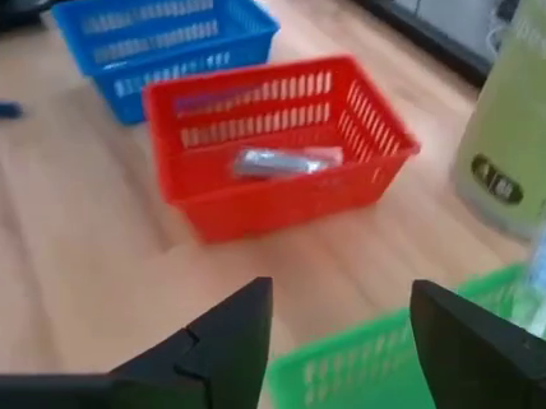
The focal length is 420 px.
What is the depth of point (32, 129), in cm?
32.5
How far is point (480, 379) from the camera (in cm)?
7.2
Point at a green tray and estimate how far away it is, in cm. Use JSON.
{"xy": [347, 384], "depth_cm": 20.8}
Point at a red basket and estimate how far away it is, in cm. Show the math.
Position in the image: (296, 105)
Edge pixels: (270, 66), (299, 222)
Size in the image = sqrt((299 - 270)^2 + (222 - 66)^2) = 159 px
True size: about 11.4 cm
Distance = focal length * true size / size in the image = 420 * 11.4 / 159 = 30.1 cm
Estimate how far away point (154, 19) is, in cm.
37.1
